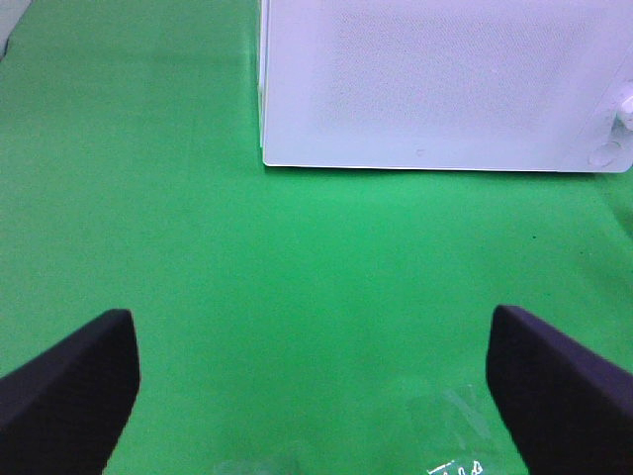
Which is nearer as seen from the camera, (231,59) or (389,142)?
(389,142)

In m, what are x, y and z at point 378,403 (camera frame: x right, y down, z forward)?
(0.049, 0.145, 0.380)

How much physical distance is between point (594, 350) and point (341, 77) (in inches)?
13.00

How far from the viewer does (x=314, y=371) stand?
0.393m

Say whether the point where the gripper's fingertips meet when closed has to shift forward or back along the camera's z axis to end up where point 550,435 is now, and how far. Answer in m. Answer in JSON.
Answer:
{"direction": "back", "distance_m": 0.025}

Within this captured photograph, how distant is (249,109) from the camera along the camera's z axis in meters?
0.615

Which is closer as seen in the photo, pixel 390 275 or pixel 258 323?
pixel 258 323

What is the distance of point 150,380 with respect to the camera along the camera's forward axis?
37.8 centimetres

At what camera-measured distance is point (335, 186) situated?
21.10 inches

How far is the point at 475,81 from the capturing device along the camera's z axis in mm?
481

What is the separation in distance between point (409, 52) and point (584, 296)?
0.922ft

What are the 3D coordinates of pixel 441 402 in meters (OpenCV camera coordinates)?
(0.099, 0.146, 0.385)

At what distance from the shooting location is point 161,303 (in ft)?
1.387

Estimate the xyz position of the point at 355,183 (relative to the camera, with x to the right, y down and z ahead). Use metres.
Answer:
(0.045, -0.036, 0.541)

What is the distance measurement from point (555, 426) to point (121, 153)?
529 millimetres

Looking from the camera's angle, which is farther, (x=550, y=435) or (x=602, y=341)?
(x=602, y=341)

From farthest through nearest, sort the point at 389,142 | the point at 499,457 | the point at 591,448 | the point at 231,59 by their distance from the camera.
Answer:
the point at 231,59
the point at 389,142
the point at 499,457
the point at 591,448

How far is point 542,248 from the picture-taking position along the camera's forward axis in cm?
50.0

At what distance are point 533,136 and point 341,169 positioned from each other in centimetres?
21.1

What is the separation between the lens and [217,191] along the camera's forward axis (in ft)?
1.693

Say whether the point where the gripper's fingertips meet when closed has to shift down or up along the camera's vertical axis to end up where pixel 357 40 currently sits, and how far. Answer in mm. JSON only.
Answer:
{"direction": "up", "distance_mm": 188}

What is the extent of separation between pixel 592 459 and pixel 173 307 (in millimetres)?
381

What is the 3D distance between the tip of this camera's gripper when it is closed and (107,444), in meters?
0.050

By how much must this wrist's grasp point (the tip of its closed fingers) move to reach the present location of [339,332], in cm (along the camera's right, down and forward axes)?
(2.1, 6.8, 29.6)

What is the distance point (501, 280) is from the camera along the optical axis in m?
0.469

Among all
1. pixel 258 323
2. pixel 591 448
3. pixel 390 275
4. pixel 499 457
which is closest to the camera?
pixel 591 448

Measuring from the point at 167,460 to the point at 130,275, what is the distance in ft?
0.539
